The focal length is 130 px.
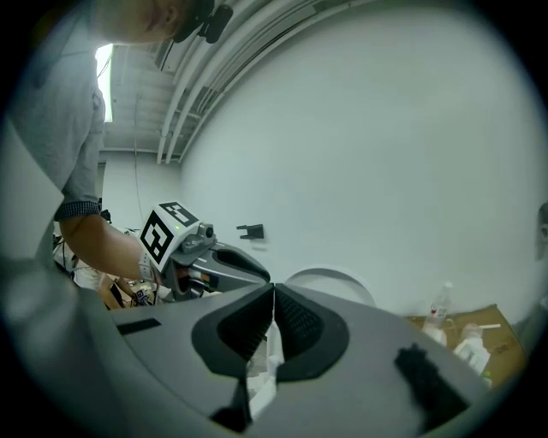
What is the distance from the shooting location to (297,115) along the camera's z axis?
1.996 feet

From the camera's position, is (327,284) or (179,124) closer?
(327,284)

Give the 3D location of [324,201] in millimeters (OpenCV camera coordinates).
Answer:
(223, -76, 575)

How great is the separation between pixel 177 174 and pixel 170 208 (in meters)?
2.76

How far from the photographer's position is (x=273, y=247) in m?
0.79

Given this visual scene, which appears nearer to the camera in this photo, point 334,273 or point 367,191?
point 334,273

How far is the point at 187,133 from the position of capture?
1716 millimetres

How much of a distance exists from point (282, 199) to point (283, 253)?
0.32m

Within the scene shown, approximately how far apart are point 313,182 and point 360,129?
1.057ft

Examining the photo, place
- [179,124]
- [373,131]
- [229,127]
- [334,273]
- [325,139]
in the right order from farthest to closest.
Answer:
[179,124]
[229,127]
[325,139]
[373,131]
[334,273]

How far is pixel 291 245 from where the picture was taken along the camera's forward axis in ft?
2.32

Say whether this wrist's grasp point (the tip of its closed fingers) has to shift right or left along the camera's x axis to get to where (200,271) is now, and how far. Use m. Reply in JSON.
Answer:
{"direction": "left", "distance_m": 0.086}

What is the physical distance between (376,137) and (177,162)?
3.04 metres

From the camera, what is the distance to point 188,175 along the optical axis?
1741 mm

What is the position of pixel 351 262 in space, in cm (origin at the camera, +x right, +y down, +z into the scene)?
(33.1, 19.7, 51.0)

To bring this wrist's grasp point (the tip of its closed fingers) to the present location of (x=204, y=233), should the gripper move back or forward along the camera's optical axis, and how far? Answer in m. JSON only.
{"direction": "forward", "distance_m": 0.076}

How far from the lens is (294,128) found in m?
0.63

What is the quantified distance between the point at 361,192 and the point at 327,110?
0.44 metres

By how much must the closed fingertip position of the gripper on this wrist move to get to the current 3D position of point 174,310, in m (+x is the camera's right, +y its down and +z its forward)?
(-0.046, -0.005, -0.059)

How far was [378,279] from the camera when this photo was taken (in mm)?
430

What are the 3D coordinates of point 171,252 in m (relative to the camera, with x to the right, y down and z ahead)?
(-0.128, 0.043, 0.129)

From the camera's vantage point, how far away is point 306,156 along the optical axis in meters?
0.61

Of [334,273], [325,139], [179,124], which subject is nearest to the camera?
[334,273]

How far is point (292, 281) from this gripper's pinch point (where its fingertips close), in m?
0.34

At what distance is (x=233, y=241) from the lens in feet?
3.52

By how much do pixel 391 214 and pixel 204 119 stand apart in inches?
78.95

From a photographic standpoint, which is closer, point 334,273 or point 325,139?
point 334,273
